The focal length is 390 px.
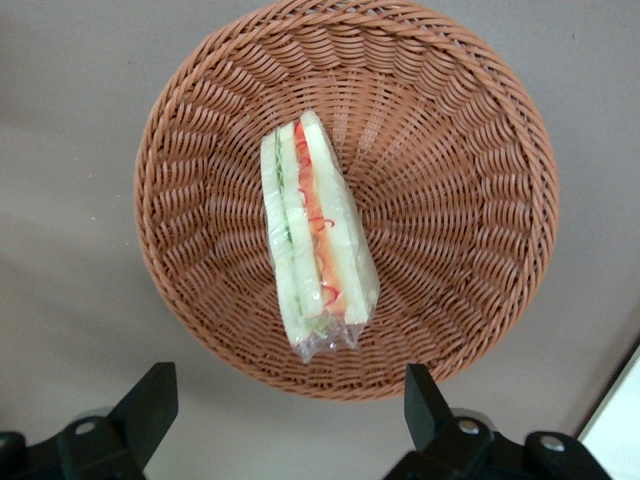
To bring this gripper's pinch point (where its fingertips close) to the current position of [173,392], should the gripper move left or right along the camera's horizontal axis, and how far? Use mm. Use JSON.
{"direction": "left", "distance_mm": 44}

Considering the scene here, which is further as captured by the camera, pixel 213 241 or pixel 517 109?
pixel 213 241

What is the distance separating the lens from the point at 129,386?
41.3cm

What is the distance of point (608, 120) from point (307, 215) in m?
0.228

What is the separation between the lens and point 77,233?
354 millimetres

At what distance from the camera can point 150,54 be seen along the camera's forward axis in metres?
0.293

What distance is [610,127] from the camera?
0.277 m

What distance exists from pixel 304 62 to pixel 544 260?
212mm

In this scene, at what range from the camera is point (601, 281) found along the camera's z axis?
0.317 m

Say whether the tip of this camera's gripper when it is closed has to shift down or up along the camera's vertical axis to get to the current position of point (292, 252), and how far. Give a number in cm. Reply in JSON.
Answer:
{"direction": "up", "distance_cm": 4.8}

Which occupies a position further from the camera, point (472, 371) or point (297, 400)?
point (297, 400)

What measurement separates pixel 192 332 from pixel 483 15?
0.318 metres

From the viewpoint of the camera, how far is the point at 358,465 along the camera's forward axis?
417 millimetres

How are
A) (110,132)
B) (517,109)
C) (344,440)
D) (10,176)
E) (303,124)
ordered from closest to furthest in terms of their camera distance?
(517,109)
(303,124)
(110,132)
(10,176)
(344,440)

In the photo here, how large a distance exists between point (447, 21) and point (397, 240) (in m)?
0.155

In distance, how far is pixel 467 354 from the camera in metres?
0.291

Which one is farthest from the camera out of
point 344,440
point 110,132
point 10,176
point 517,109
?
point 344,440

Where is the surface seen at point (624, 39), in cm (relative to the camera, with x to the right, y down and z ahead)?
(20.0, -13.7, 25.7)

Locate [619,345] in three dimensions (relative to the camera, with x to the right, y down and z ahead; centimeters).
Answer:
(25.8, 8.7, 33.6)

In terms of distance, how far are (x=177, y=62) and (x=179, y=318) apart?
0.199 m

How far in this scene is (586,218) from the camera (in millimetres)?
301

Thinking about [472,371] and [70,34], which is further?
[472,371]

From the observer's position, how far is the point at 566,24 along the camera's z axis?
0.258 meters

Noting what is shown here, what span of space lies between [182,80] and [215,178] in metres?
0.084

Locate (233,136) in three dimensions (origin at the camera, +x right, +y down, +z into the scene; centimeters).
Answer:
(-6.8, -8.3, 29.6)

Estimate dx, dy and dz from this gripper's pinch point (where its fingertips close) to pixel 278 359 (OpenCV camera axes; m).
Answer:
(-0.026, 0.045, 0.168)

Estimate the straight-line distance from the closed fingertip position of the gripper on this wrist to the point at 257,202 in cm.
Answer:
17.3
